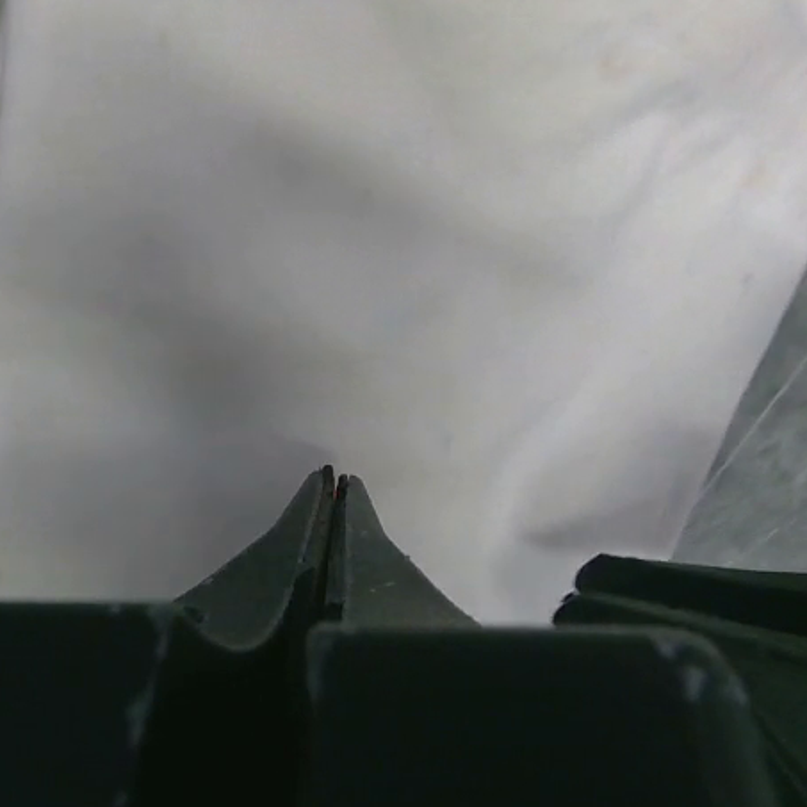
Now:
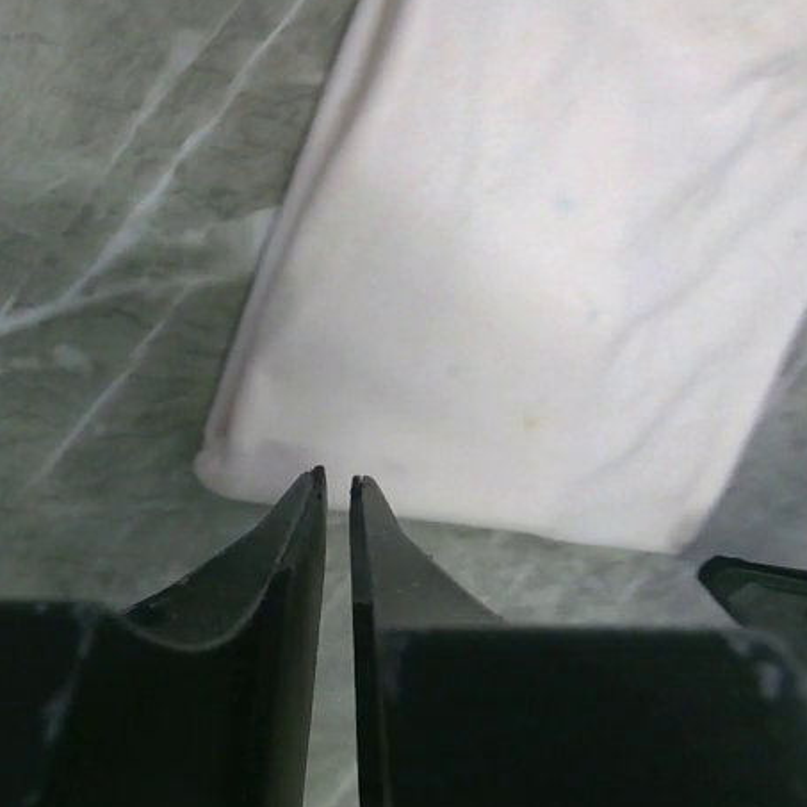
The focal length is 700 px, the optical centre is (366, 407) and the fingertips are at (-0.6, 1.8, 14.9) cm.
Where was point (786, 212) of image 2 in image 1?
[724, 258]
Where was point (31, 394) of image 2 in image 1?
out of view
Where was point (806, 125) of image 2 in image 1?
[738, 155]
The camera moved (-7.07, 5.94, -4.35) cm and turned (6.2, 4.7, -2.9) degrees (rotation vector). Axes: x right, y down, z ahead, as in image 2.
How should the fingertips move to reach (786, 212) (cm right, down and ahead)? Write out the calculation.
Same point in image 1: (724, 258)
Lens distortion: small
Corrected for the turn = (724, 258) rotated by (-6.2, -4.7, 2.9) degrees = (654, 356)
Disparity in y = 356 - 212 = 144 px
Pixels from centre = 356 - 407 = -51 px
Depth = (focal length * move down - pixels from centre * move ahead) / disparity = (700 * 5.94 - (-51) * (-4.35)) / 144 = (4158 - 221.85) / 144 = 3936.15 / 144 = 27.3 cm
Right of the camera ~ 16.6 cm
Down from the camera ~ -7.7 cm
From the fingertips = (right, down, depth) - fingertips = (16.6, -7.7, 27.3) - (-0.6, 1.8, 14.9) = (17.2, -9.5, 12.4) cm
Is that point where the fingertips would close? no
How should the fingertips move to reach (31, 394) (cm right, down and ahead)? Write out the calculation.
Same point in image 1: out of view, so can't triangulate
Depth ~ 15.7 cm
Right of the camera = (x - centre x) * depth / focal length = (31 - 366) * 15.7 / 700 = -7.5 cm
Down from the camera = (y - centre y) * depth / focal length = (394 - 407) * 15.7 / 700 = -0.3 cm
From the fingertips = (right, down, depth) - fingertips = (-7.5, -0.3, 15.7) - (-0.6, 1.8, 14.9) = (-6.9, -2.1, 0.8) cm
Is that point where the fingertips would close? no
